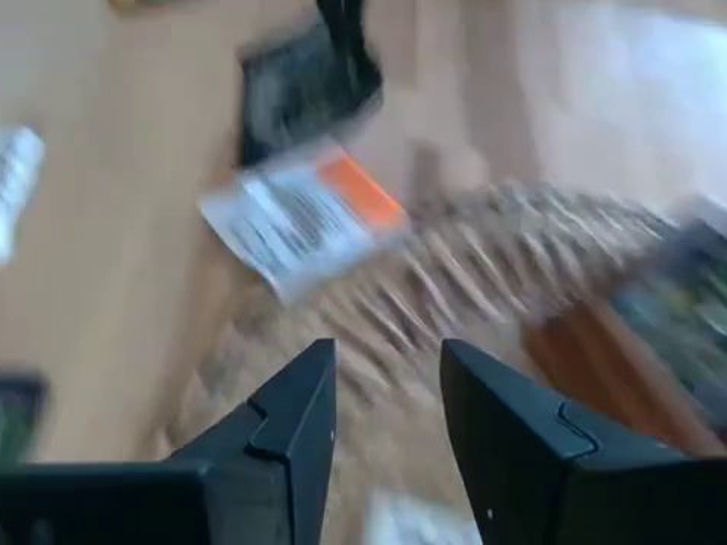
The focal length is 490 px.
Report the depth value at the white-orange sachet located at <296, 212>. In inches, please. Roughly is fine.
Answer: roughly 9in
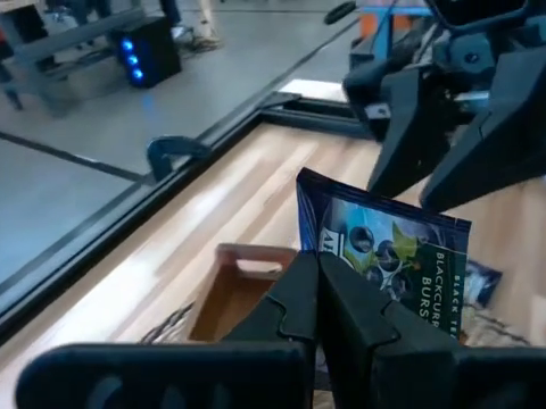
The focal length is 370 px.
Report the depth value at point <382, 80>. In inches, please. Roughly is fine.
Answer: roughly 9in
